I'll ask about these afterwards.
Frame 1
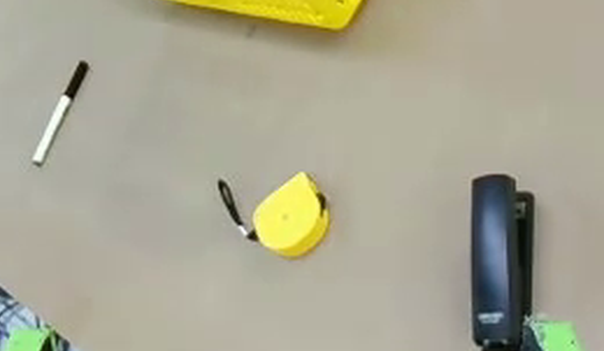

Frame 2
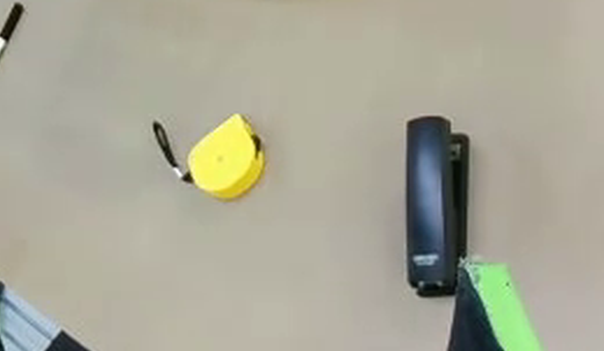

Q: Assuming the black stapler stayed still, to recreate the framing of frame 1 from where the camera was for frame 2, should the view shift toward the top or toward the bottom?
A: toward the top
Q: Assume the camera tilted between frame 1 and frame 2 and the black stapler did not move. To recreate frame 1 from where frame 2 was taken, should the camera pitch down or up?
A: up
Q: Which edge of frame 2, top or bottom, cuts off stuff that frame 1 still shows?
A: top
